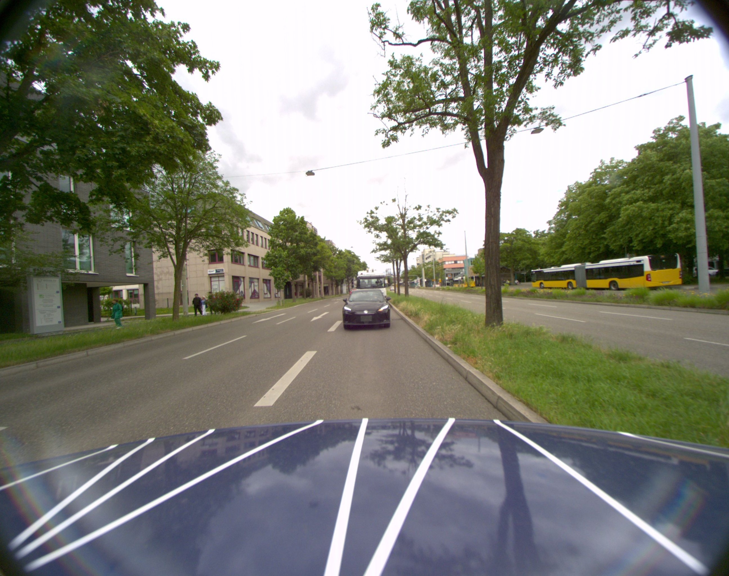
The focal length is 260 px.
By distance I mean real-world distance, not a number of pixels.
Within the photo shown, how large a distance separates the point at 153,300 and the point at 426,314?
866 inches

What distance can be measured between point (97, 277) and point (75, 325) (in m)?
3.39

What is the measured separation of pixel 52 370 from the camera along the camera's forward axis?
6015 mm

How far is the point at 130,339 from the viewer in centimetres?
875

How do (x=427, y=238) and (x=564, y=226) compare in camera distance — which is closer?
(x=427, y=238)

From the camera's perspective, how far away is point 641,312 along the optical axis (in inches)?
526

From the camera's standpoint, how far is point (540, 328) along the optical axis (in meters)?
9.46

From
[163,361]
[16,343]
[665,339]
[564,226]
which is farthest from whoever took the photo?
[564,226]

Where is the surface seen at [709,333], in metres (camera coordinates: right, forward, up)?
(10.49, 7.82, -1.31)

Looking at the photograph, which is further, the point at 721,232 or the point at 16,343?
the point at 721,232

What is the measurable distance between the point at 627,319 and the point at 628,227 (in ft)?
74.4

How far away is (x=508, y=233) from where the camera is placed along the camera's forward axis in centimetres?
5550

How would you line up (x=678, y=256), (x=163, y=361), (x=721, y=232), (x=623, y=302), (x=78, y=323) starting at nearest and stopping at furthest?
1. (x=163, y=361)
2. (x=623, y=302)
3. (x=78, y=323)
4. (x=721, y=232)
5. (x=678, y=256)

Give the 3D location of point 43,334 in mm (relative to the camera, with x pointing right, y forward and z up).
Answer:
(-14175, 11246, -1909)

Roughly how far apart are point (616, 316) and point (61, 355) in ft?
67.3

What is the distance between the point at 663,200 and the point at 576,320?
23.0 meters

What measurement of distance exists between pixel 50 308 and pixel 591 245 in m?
46.8

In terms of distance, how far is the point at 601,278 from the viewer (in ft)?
86.9

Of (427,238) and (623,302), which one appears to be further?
(427,238)

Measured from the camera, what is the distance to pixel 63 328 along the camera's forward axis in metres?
11.9

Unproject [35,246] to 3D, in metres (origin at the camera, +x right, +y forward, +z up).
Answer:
(-18.27, 14.13, 2.45)

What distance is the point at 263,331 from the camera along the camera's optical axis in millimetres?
11019

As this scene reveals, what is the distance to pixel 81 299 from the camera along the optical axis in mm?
17268
